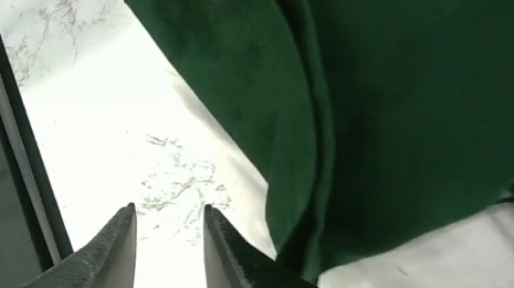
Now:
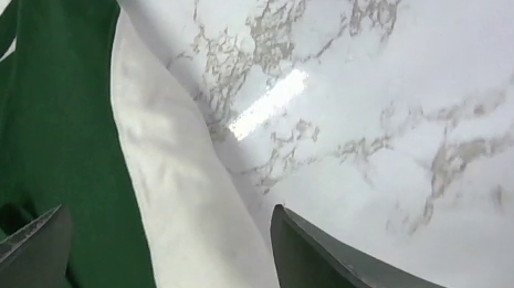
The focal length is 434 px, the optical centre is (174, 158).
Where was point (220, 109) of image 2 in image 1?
out of view
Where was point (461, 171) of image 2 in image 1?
out of view
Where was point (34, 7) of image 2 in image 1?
out of view
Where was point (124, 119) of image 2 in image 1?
out of view
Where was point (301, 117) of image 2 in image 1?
out of view
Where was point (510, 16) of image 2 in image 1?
out of view
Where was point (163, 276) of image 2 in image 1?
out of view
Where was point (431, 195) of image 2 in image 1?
out of view
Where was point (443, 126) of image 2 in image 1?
out of view
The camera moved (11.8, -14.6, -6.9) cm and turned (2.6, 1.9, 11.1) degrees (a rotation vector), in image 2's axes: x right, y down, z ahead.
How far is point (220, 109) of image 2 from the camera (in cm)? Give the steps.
In image 1: out of view, so can't triangulate
Depth ≈ 23.0 cm
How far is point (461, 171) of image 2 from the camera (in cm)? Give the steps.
In image 1: out of view, so can't triangulate
Depth ≈ 17.9 cm
